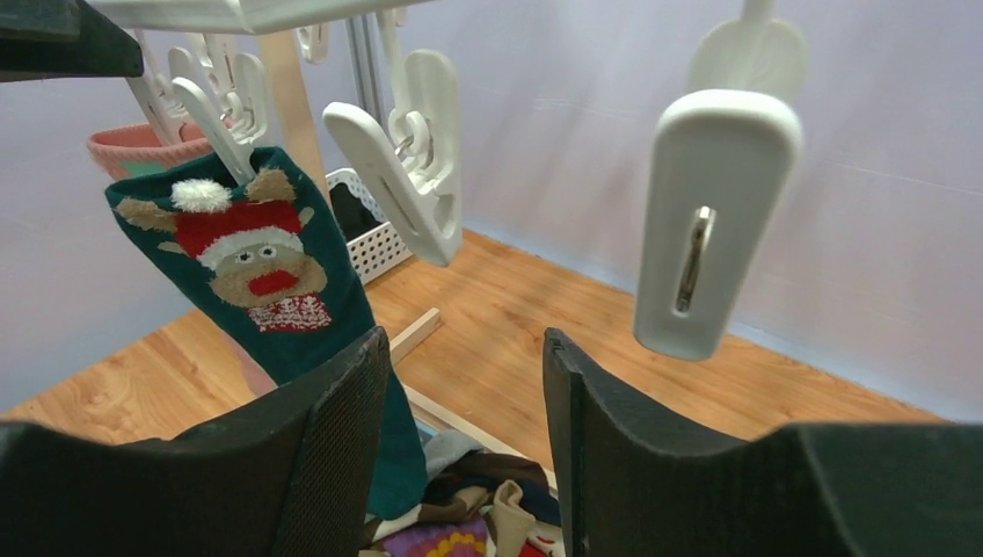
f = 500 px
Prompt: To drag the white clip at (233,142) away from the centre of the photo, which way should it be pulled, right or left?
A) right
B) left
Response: B) left

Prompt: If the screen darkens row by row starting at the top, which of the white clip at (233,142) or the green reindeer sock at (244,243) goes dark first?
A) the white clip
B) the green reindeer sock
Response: A) the white clip

